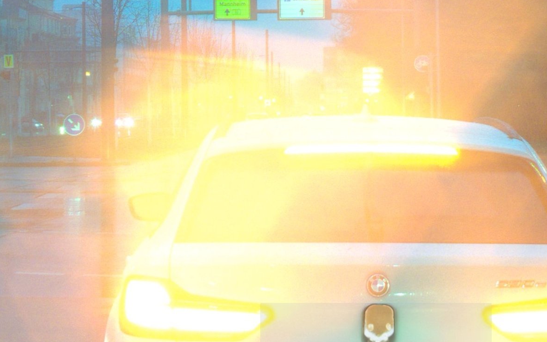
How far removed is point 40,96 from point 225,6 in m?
25.2

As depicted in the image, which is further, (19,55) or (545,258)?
(19,55)

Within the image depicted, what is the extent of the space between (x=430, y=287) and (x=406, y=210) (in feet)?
0.81

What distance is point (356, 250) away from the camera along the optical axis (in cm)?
489

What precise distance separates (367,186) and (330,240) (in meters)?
0.20

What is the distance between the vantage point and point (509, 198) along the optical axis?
490cm

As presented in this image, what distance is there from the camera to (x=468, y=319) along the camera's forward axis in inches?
193

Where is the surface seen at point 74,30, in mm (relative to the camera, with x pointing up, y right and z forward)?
(3905, -5582, 44823)

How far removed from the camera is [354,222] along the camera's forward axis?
4.90 metres

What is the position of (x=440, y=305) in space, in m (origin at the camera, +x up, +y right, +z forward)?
(-0.41, 0.51, 4.84)

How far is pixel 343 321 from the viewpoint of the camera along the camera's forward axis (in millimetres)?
4852

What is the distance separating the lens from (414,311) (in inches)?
192

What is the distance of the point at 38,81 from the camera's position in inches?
1933

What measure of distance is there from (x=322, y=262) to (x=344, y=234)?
0.11 metres

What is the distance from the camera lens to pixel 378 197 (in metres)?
4.91

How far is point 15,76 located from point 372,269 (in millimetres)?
44937

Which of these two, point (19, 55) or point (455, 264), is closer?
point (455, 264)

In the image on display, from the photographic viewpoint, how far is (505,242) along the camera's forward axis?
4.90m

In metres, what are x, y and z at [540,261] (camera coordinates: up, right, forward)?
(-0.28, 0.83, 4.90)

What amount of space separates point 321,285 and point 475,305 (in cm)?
47
